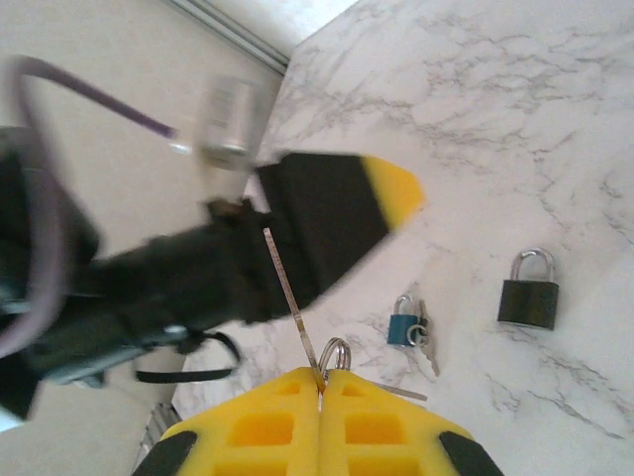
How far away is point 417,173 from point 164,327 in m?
0.27

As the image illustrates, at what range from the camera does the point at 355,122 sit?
49.3cm

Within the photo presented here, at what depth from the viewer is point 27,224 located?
0.14m

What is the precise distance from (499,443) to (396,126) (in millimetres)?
310

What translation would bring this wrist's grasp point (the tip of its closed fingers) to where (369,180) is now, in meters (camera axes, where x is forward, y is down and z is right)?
(0.062, -0.060, 0.021)

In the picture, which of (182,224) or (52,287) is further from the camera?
(182,224)

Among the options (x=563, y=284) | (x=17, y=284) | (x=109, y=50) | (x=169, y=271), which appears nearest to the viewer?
(x=17, y=284)

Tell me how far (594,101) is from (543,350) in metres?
0.17

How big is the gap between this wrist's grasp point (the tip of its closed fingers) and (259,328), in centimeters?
43.3

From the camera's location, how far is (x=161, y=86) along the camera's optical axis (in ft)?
2.34

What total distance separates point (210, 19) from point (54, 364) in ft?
2.43

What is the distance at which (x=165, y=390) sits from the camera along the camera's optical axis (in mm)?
739

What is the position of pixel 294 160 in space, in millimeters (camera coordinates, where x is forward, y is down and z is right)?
(151, -31, -9)

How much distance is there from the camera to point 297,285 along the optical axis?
0.510ft

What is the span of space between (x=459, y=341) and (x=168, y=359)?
61.7 cm

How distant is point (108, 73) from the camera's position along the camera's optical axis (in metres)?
0.66

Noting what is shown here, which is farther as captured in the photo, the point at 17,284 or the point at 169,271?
the point at 169,271

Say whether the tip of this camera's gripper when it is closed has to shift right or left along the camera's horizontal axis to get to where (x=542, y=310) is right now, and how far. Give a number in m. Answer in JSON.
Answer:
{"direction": "right", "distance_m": 0.131}

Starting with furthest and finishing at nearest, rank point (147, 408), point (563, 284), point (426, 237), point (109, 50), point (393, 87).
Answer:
point (147, 408)
point (109, 50)
point (393, 87)
point (426, 237)
point (563, 284)

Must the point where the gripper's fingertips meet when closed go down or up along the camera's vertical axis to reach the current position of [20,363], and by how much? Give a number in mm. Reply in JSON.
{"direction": "down", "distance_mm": 21}

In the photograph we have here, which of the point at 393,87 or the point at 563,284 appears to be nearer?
the point at 563,284

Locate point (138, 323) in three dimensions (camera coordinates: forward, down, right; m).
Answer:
(0.176, 0.037, -0.081)

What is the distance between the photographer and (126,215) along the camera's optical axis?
689 mm

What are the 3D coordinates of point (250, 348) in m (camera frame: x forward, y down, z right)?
(0.515, 0.142, -0.088)

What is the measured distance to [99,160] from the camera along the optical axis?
66.1 cm

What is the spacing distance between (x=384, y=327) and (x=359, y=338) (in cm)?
3.2

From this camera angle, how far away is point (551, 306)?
225 mm
